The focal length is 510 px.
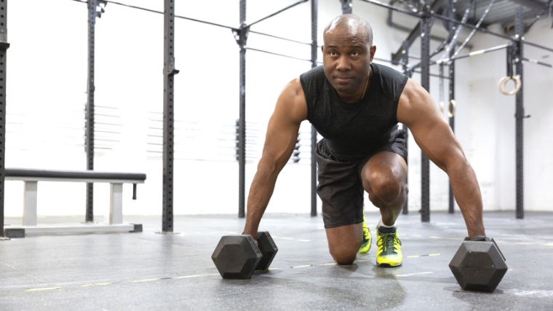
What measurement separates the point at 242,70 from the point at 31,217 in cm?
385

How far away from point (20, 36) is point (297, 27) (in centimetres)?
458

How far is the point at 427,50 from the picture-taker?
233 inches

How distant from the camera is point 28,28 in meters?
6.53

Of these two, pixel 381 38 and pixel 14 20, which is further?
pixel 381 38

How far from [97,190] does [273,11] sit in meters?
4.28

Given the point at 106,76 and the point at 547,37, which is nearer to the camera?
the point at 106,76

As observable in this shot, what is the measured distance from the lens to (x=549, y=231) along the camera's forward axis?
15.6ft

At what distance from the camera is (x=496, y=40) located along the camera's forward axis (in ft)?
39.1

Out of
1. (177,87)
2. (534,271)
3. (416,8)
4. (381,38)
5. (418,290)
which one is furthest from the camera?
(381,38)

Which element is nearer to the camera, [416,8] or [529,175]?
[416,8]

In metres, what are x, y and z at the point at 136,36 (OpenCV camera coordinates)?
(-2.02, -1.71, 7.38)

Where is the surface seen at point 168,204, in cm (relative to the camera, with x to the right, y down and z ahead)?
(-84, 38, 396)

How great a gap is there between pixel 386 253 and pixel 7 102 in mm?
5561

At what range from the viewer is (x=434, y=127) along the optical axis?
5.71 feet

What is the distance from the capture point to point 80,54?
6.87m

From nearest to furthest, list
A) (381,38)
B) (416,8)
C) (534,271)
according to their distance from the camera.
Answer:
1. (534,271)
2. (416,8)
3. (381,38)

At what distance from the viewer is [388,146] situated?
217 cm

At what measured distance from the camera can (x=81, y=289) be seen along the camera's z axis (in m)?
1.55

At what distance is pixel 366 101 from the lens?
1898mm

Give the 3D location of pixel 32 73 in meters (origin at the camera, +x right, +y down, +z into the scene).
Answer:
(-3.10, -1.04, 6.48)

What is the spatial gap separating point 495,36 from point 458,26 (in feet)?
6.39

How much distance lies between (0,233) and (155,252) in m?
1.31
